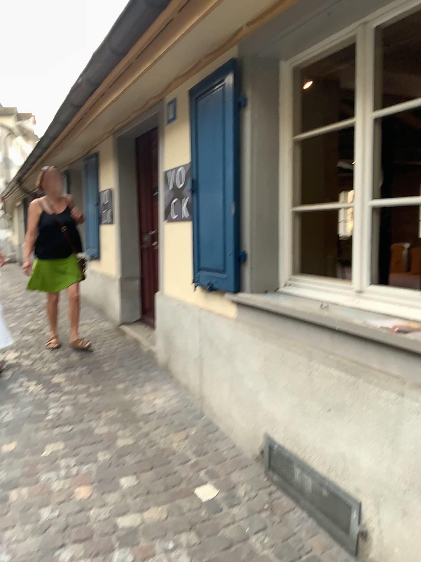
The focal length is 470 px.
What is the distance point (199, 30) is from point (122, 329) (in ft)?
10.7

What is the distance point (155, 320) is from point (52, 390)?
953 millimetres

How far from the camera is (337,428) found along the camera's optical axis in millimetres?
1882

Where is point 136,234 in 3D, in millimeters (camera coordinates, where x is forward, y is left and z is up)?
(4758, 766, 451)

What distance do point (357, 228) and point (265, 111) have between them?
0.87 meters

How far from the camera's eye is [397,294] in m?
2.00

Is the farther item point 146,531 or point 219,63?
point 219,63

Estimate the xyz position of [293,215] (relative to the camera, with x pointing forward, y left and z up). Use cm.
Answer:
(261, -46, 36)

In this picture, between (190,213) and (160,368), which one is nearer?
(190,213)

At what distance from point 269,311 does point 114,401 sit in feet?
5.13

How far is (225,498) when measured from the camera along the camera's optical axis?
89.1 inches

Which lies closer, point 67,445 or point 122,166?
point 67,445

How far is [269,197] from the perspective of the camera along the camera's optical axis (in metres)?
2.56

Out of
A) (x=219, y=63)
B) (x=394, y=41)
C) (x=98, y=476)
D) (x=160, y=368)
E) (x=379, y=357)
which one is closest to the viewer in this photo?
(x=379, y=357)

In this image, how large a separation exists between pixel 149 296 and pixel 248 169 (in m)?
2.41

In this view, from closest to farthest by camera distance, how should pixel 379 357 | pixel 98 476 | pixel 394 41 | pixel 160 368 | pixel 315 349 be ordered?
pixel 379 357, pixel 315 349, pixel 98 476, pixel 394 41, pixel 160 368

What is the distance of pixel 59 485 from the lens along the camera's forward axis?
7.72 ft

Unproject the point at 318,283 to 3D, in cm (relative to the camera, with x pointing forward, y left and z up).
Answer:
(242, -55, -2)

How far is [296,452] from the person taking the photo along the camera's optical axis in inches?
85.2

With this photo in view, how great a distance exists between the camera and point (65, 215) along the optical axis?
4.32 meters

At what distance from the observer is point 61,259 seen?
438cm

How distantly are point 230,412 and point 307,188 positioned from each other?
138 cm

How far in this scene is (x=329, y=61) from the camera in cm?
236
